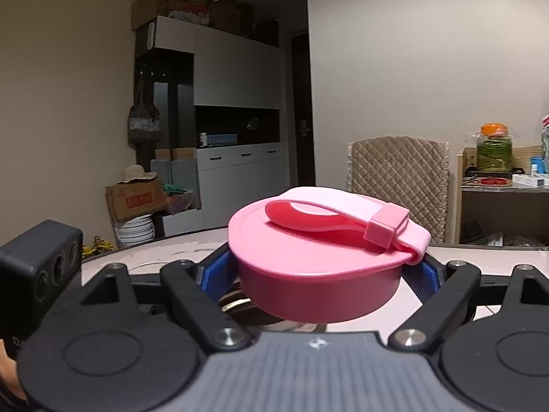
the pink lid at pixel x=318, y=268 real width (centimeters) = 7
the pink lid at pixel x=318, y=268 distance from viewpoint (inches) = 4
